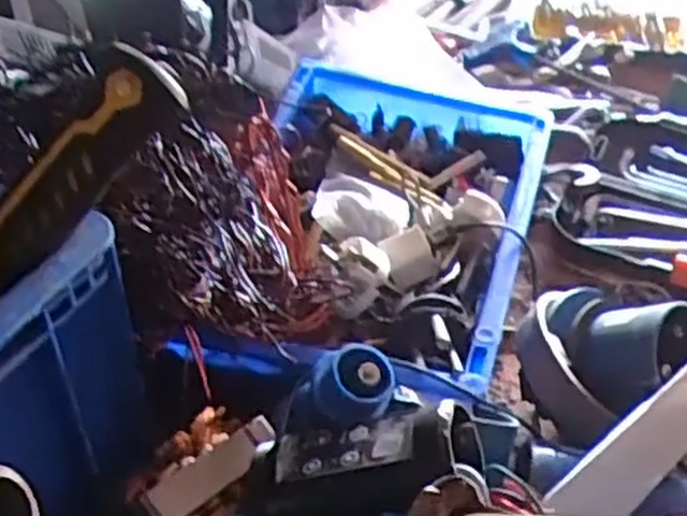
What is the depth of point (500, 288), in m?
0.57
